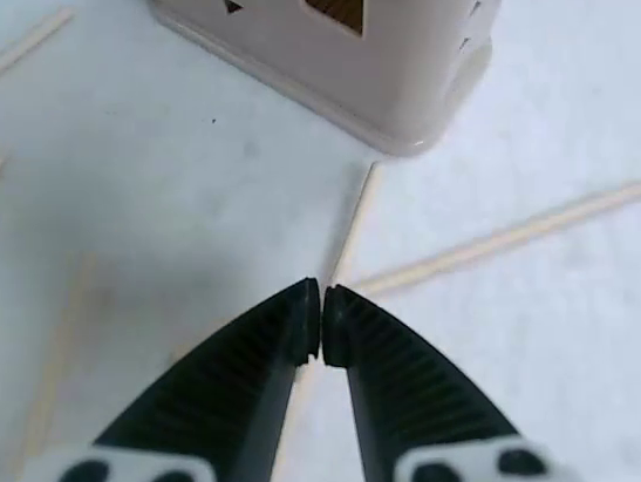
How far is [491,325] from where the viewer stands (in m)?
0.189

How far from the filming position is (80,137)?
0.725ft

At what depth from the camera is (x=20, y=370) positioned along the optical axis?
19.3 cm

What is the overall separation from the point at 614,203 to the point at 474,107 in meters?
0.065

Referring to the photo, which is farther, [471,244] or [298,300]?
[471,244]

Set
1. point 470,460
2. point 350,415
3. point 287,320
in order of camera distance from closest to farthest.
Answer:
point 470,460 < point 287,320 < point 350,415

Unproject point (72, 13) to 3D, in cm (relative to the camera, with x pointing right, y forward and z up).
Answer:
(-11.1, 23.9, 10.2)

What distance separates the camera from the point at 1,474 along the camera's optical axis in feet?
0.601

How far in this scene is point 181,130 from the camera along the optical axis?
0.219m

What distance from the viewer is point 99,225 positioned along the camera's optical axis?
208 millimetres

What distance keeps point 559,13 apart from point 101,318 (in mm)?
225

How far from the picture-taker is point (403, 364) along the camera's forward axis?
0.105m

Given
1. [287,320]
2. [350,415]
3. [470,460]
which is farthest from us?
[350,415]

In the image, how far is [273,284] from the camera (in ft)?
0.650

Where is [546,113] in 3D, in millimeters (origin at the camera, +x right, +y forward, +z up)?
(92, 213, 52)

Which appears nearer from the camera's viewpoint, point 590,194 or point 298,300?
point 298,300

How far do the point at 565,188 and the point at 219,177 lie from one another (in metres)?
0.135

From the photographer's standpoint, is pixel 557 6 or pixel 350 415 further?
pixel 557 6

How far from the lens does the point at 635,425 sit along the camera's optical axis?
177 millimetres

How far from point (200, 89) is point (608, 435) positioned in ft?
0.657

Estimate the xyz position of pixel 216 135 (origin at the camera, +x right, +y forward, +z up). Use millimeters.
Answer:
(-43, 218, 43)

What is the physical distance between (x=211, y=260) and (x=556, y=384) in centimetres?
13.0

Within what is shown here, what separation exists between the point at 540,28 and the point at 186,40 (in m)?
0.154
